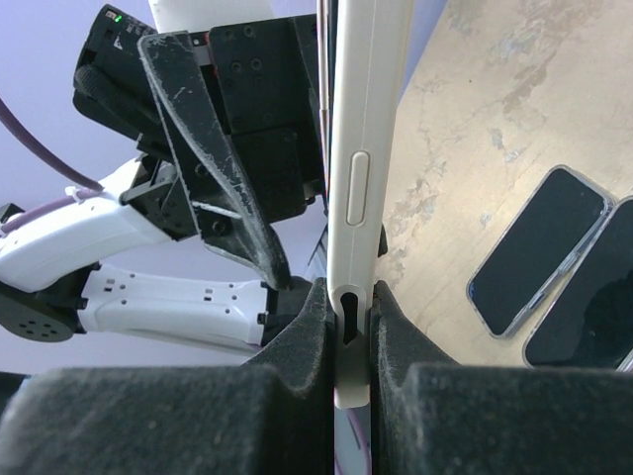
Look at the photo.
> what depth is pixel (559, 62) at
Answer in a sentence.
Pixel (559, 62) sits about 39.3 cm away.
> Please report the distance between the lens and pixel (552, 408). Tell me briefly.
Around 3.0 cm.
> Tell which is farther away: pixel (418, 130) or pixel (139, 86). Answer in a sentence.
Pixel (418, 130) is deeper.
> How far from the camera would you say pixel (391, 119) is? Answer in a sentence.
Its depth is about 8.0 cm.
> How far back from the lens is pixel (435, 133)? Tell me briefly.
Roughly 57.0 cm.
